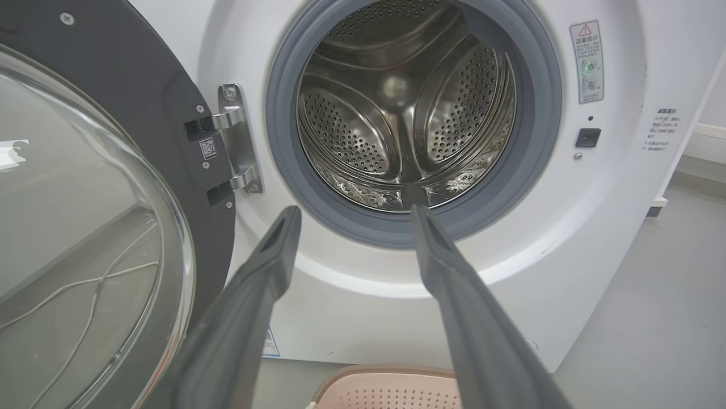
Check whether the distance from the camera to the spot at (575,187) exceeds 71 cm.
Nope
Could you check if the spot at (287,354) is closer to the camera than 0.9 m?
Yep
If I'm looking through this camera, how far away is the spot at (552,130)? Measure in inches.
About 12.1 in
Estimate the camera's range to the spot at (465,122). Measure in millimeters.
About 696 mm
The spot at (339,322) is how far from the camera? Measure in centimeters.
About 47.7 cm
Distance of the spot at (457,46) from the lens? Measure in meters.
About 0.613 m
